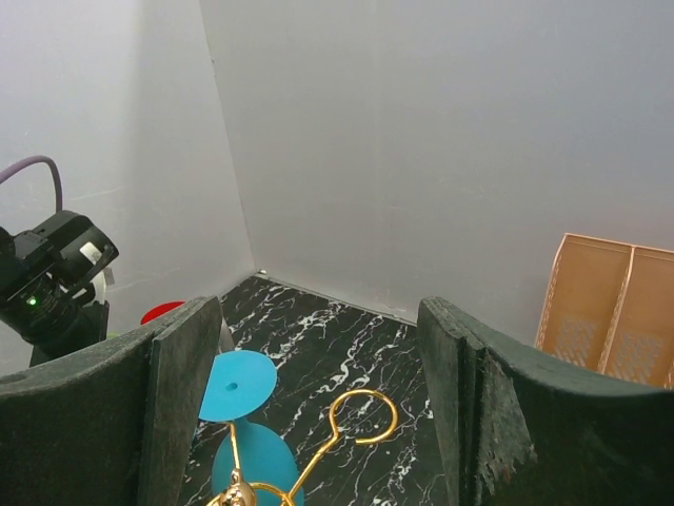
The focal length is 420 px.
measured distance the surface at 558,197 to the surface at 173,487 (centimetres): 66.3
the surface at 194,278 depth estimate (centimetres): 96.0
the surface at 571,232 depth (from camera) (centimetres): 63.8
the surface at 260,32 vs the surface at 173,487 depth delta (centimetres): 68.1
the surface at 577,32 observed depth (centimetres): 53.4
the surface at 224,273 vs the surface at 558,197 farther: surface at 224,273
